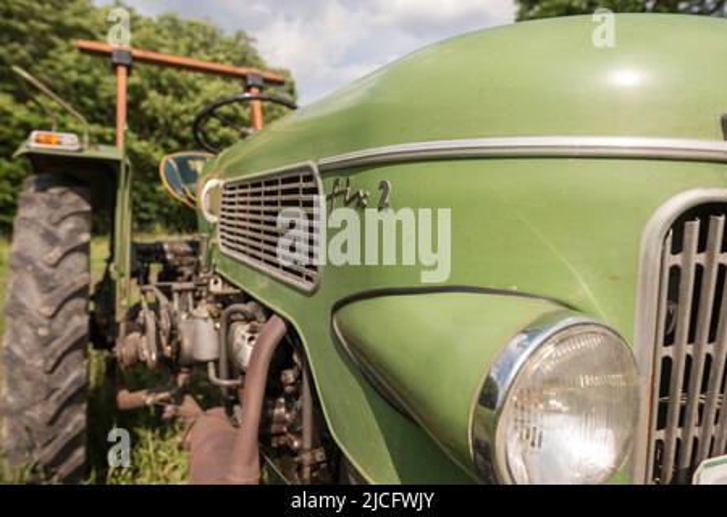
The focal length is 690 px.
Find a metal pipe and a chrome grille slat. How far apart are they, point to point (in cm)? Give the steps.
Metal pipe: pixel (228, 440), depth ≈ 130.1 cm
Chrome grille slat: pixel (679, 340), depth ≈ 84.3 cm
Offset across the image ≈ 68.7 cm
Depth offset = 130.1 - 84.3 = 45.8 cm
Straight-line distance = √(offset across the image² + depth offset²) = √(68.7² + 45.8²) = 82.6 cm
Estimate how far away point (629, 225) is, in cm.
84.2
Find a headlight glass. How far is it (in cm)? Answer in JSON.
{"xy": [569, 409], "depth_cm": 76.8}
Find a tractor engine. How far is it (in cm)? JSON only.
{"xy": [226, 364], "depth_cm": 142.3}
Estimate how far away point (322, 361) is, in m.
1.092
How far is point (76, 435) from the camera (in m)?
1.595
